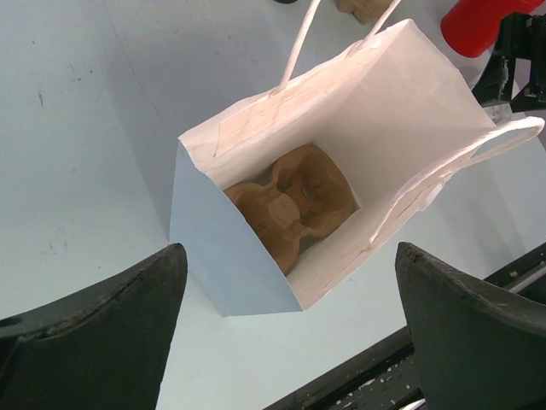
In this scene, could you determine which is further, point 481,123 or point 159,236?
point 159,236

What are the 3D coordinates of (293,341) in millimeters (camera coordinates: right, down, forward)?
(25, 166, 444)

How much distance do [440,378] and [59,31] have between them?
1.869 feet

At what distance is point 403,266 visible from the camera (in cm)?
13.4

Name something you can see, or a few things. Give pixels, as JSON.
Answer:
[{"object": "brown pulp cup carrier", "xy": [293, 202]}]

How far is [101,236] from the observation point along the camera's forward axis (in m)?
0.42

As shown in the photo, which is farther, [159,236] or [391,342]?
[391,342]

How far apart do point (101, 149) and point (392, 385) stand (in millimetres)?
467

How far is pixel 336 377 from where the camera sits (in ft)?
1.46

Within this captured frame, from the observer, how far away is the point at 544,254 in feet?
1.96

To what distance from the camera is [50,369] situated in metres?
0.07

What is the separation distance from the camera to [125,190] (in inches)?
17.54

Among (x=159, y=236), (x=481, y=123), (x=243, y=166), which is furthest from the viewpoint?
(x=159, y=236)

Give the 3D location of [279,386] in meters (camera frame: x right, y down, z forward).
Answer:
(0.008, 0.211, 0.425)

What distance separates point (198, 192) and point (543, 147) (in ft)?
2.66

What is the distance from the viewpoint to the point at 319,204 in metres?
0.47

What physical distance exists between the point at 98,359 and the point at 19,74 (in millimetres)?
493

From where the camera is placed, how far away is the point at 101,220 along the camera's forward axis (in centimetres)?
42.9
